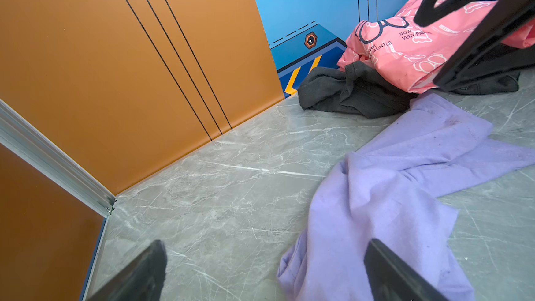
the plain lilac soft cloth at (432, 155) lateral position vs fingertips: right 27.1 cm
the pink garment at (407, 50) horizontal side vs hand: right
fingers to the plain lilac soft cloth forward along the tool axis: 21.9 cm
the pink garment vertical offset from gripper line, gripper frame: up 4.4 cm
the pink garment depth: 38.5 cm
